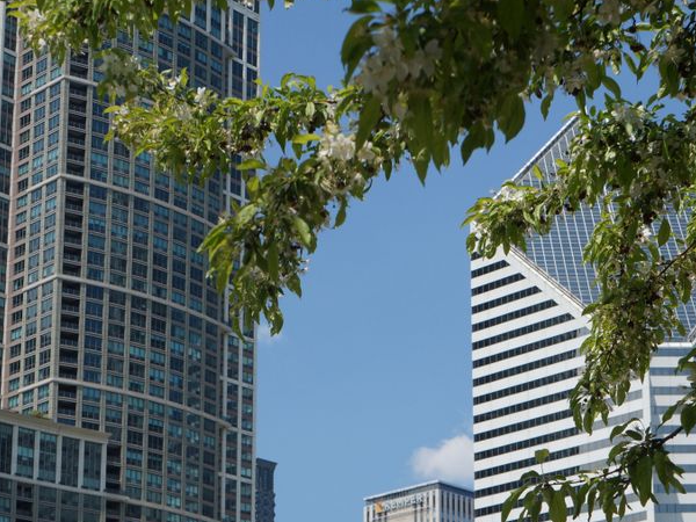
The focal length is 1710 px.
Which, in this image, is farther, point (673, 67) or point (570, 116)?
point (570, 116)

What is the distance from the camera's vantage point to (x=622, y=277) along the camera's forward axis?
622 inches

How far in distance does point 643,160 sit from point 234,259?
452 cm

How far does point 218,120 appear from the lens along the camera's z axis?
14.4 metres

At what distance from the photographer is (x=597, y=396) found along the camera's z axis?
15.5 metres

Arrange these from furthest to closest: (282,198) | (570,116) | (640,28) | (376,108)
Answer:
1. (570,116)
2. (640,28)
3. (282,198)
4. (376,108)

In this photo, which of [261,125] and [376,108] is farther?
[261,125]

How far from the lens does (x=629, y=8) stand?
1228 centimetres

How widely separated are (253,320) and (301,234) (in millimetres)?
1461

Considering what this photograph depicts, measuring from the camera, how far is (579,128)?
1529 cm

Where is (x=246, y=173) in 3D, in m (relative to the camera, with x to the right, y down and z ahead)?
(-0.73, -0.63, 12.41)

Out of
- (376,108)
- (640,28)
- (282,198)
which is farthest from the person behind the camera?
(640,28)

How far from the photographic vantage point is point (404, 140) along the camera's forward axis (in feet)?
38.5

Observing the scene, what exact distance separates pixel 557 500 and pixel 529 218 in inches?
144

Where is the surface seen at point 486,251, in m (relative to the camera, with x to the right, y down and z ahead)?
(1.30, -0.09, 15.98)

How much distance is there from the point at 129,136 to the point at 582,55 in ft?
15.1

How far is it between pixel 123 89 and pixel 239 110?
1.03 metres

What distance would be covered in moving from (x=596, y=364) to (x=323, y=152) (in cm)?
485

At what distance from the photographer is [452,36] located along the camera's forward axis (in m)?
9.19

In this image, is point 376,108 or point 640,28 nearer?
point 376,108

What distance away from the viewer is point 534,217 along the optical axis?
50.9 feet

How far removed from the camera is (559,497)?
12.6m

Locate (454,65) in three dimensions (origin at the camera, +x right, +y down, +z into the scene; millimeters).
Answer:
(581, -1070, 9356)
